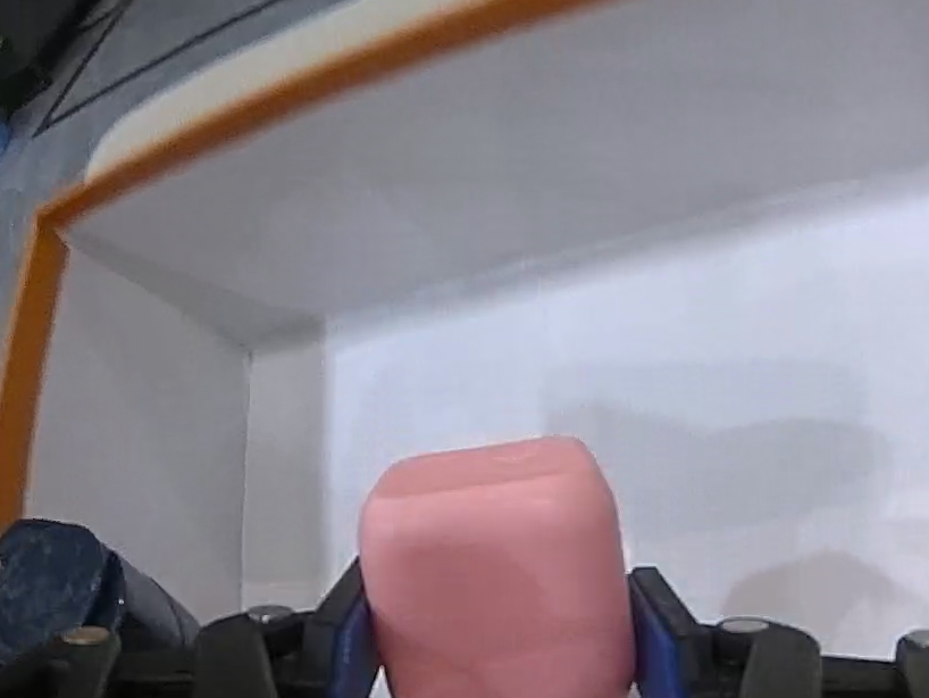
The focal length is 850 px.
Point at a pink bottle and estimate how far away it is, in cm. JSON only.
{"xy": [488, 550], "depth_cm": 11.5}
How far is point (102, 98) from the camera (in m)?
2.002
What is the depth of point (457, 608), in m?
0.116
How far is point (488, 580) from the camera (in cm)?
11.5
